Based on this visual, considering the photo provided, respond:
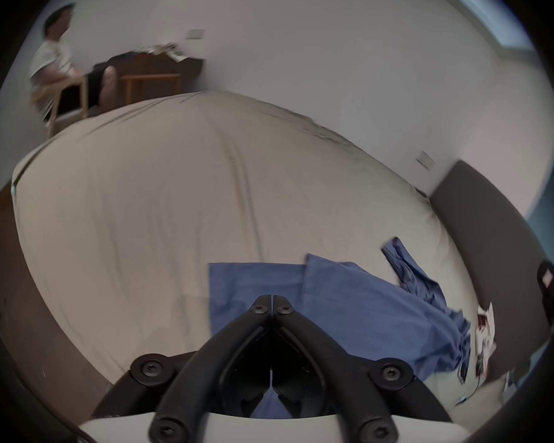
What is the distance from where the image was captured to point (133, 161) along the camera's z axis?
276 millimetres

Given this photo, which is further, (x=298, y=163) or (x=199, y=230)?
(x=298, y=163)

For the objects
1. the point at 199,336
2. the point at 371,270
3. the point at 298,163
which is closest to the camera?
the point at 199,336

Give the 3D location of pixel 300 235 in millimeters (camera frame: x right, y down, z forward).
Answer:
(42, 24, 308)

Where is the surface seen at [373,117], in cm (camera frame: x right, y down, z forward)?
(71.6, -76.0, 102.1)

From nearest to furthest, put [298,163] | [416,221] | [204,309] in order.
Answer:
[204,309]
[298,163]
[416,221]

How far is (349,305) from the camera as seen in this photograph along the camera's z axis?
9.38 inches

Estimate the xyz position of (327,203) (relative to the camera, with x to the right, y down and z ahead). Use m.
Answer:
(0.122, -0.043, 0.415)

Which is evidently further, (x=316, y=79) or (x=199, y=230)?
(x=316, y=79)

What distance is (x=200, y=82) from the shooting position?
111.7cm

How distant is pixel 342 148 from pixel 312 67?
666 mm

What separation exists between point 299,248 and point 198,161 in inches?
11.05

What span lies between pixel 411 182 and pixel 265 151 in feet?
4.569

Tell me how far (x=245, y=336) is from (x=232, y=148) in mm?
458

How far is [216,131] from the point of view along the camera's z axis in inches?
19.15

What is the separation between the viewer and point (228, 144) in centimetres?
44.8

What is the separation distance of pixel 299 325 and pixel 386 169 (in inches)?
54.75

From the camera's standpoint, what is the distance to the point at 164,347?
0.127 metres

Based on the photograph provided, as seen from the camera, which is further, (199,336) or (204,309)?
(204,309)

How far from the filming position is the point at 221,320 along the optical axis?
17.1cm

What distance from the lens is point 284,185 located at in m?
0.398

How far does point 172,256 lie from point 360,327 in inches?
11.25

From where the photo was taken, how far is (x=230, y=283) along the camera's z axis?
8.07 inches
